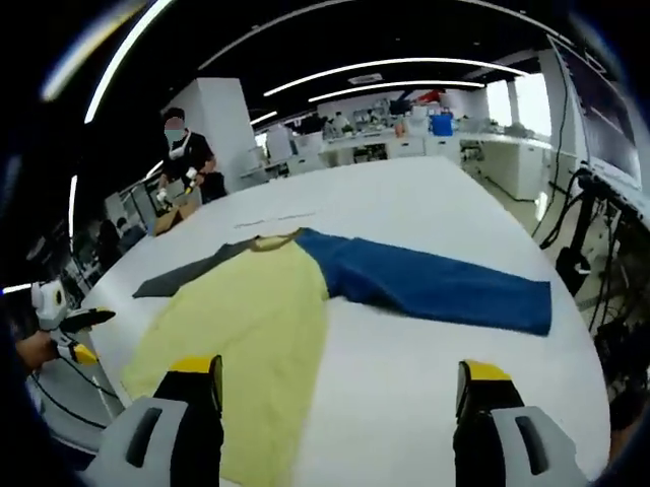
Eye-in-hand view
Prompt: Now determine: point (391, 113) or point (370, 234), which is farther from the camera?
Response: point (391, 113)

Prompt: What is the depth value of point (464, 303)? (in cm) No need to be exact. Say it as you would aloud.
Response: twenty centimetres

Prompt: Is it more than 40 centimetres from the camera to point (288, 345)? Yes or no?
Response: no

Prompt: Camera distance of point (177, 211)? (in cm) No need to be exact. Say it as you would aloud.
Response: one hundred nine centimetres

